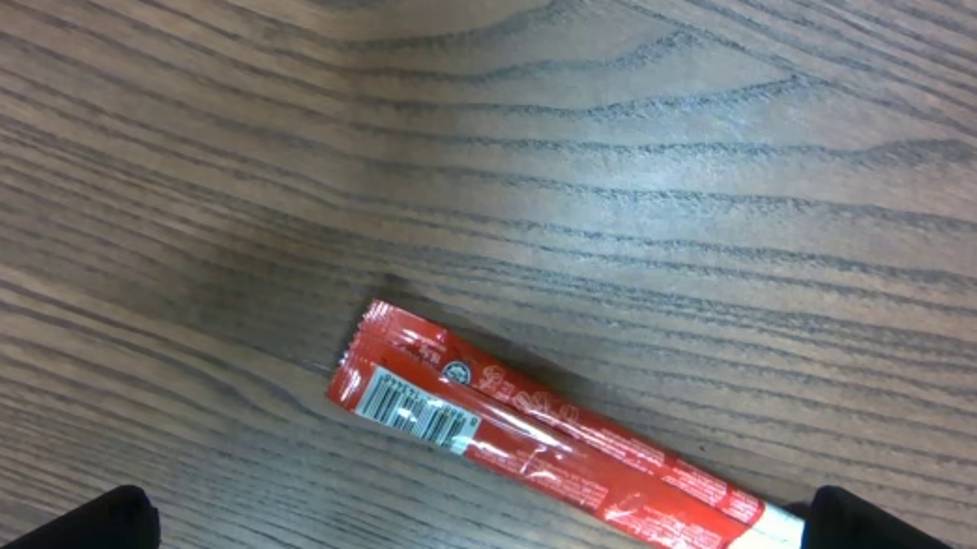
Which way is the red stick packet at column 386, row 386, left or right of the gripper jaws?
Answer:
Left, that's it.
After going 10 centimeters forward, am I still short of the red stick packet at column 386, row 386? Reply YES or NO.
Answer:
NO.
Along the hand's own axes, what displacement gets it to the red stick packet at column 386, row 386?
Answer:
You'd move 2.2 centimeters to the left, 2.2 centimeters down and 7.1 centimeters forward.
